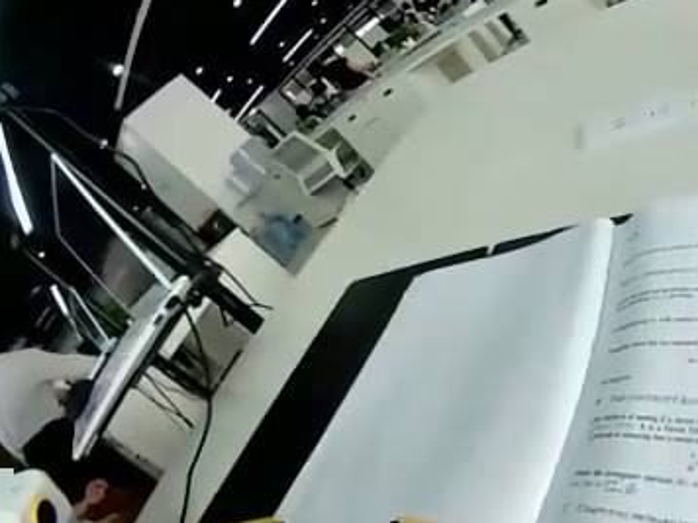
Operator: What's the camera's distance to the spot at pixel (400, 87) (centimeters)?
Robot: Its depth is about 238.3 cm.
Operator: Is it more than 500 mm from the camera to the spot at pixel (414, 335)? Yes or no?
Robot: no
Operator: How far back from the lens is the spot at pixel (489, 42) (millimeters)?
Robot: Roughly 3630 mm from the viewpoint.
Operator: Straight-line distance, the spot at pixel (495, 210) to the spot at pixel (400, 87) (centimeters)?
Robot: 229.5 cm or so.
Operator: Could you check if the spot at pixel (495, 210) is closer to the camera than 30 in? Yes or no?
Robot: yes
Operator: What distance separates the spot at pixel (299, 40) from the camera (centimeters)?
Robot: About 503.5 cm from the camera.
